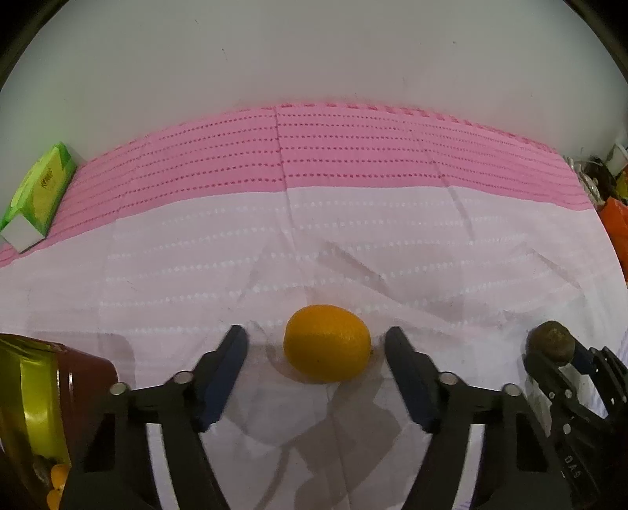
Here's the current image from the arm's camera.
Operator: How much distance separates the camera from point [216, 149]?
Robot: It's 0.197 metres away.
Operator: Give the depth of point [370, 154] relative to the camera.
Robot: Its depth is about 0.200 metres.
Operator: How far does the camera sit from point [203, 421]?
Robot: Roughly 0.058 metres from the viewpoint.
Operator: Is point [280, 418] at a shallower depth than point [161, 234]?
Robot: Yes
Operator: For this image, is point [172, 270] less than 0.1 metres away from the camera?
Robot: No
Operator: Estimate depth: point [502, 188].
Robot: 0.201 metres or so.
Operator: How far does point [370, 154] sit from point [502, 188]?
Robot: Roughly 0.160 metres in a straight line.
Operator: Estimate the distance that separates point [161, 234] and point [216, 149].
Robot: My estimate is 0.101 metres.
